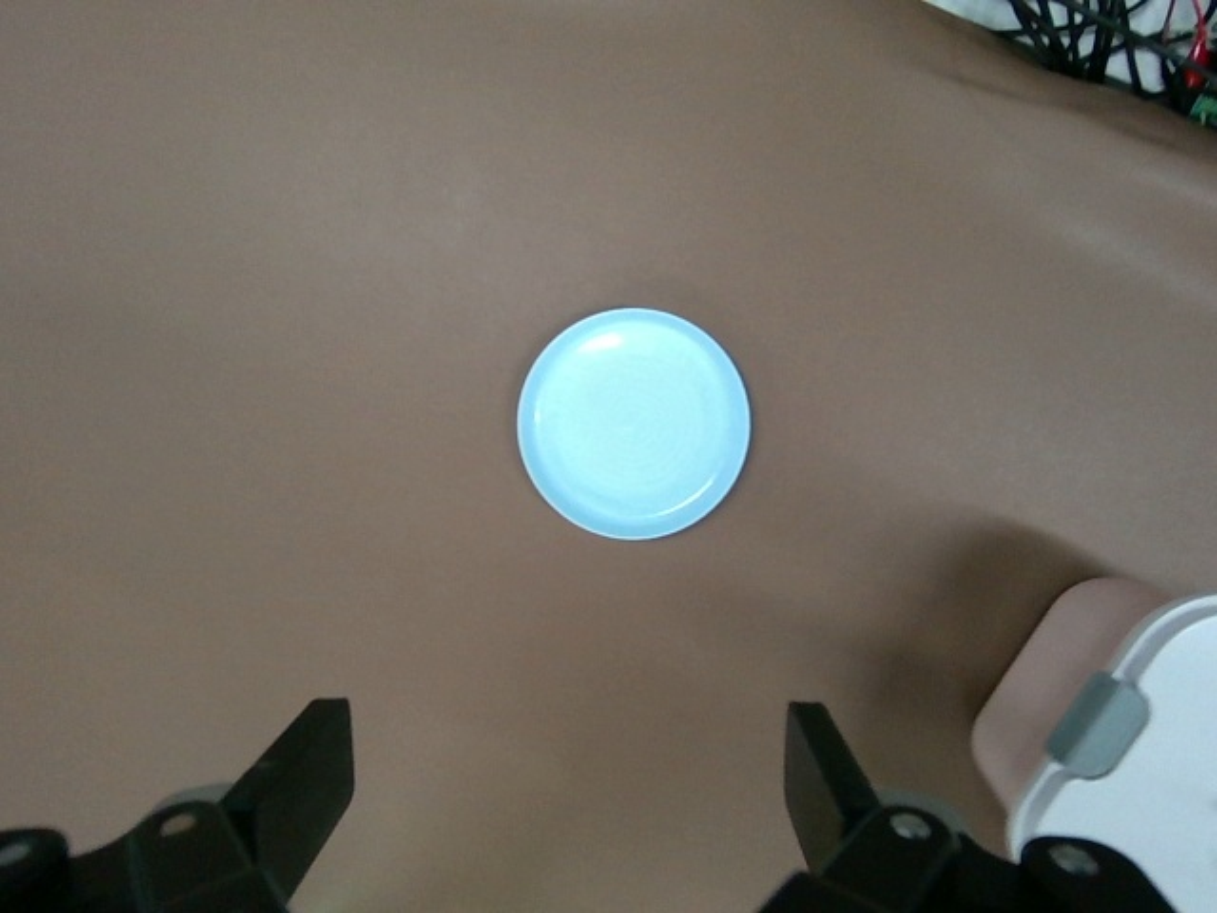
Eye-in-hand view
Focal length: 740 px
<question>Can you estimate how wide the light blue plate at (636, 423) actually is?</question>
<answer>18.6 centimetres</answer>
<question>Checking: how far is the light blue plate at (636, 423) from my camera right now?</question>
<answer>60.4 centimetres</answer>
